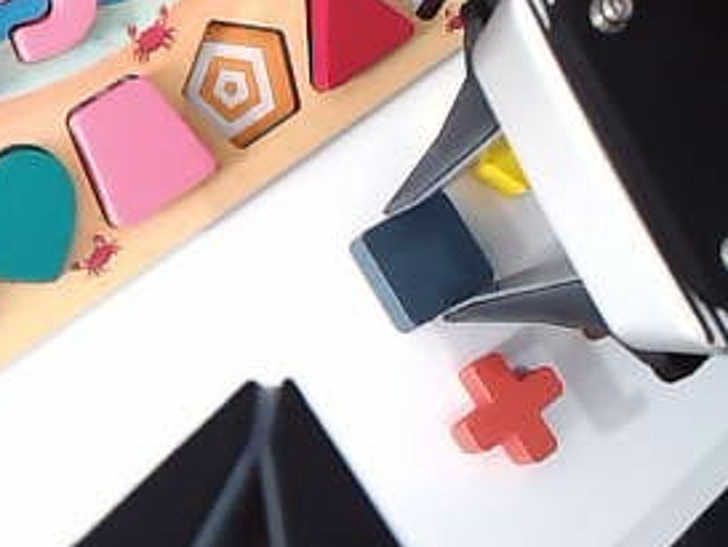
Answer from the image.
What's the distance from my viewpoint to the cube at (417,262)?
about 354 mm
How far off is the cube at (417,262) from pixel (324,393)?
about 47 mm
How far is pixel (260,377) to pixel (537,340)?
about 91 mm
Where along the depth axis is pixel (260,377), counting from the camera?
about 342 mm
